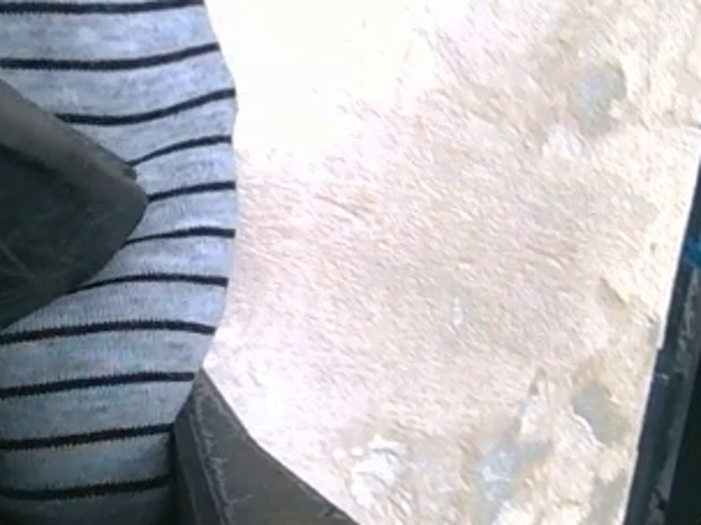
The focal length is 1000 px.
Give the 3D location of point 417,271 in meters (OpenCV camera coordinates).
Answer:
(0.011, 0.001, 0.179)

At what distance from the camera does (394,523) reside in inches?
7.34

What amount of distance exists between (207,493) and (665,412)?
0.132 meters

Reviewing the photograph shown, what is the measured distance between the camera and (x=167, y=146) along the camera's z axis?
0.116 metres

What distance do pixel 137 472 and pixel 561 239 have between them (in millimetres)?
99

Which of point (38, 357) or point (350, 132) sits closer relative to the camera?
point (38, 357)

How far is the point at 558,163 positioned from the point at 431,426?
5.2cm

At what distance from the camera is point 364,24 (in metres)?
0.167

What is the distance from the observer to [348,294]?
0.573ft

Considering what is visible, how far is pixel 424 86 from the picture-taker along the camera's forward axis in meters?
0.173

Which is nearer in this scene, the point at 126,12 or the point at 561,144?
the point at 126,12

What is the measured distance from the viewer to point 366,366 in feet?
0.586

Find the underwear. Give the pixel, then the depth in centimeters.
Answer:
(181,213), 11.8 centimeters

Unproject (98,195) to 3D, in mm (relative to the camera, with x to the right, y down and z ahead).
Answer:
(-27, -7, 104)

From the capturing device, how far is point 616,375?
20.0cm

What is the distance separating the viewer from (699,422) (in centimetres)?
20.8
